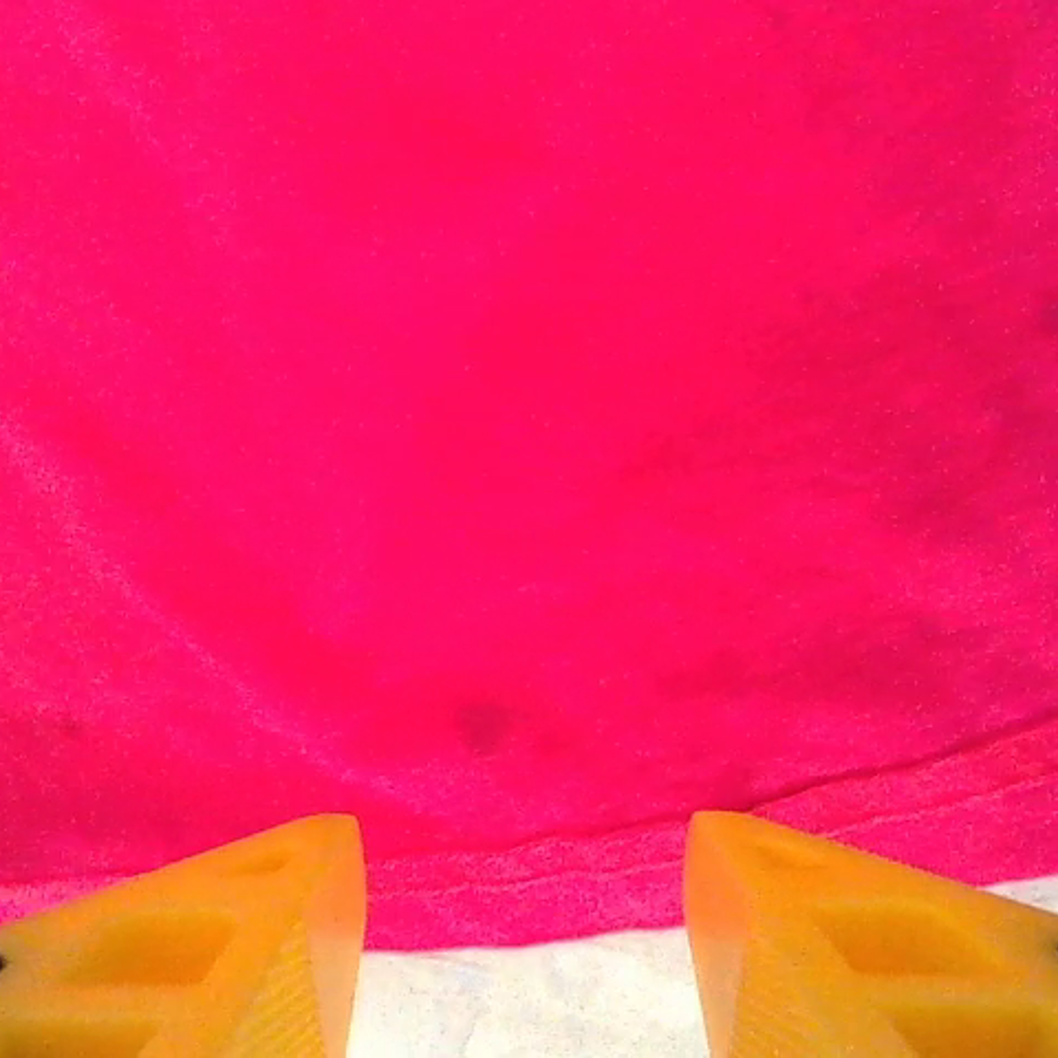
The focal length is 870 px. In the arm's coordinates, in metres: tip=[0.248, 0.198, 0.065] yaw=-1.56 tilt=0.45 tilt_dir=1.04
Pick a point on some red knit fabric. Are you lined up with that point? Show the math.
Red knit fabric: pixel (530, 430)
Going straight down, the gripper lands at: (650, 671)
Offset right in the image ≈ -0.021 m
Offset up in the image ≈ 0.039 m
Image right, in the arm's axes = (cos(yaw), sin(yaw)) = (cos(-1.56), sin(-1.56)) = (0.011, -1.000)
Image up, in the arm's axes = (-sin(yaw), cos(yaw)) = (1.000, 0.011)
Move = offset right · image right + offset up · image up = -0.021 · (0.011, -1.000) + 0.039 · (1.000, 0.011) = (0.039, 0.021) m
Target = tip + move = (0.248, 0.198) + (0.039, 0.021) = (0.287, 0.219) m
Length of the move = √(0.039² + 0.021²) = 0.044 m
Lined up (within 0.02 m)? 0.044 ≥ 0.02, so no
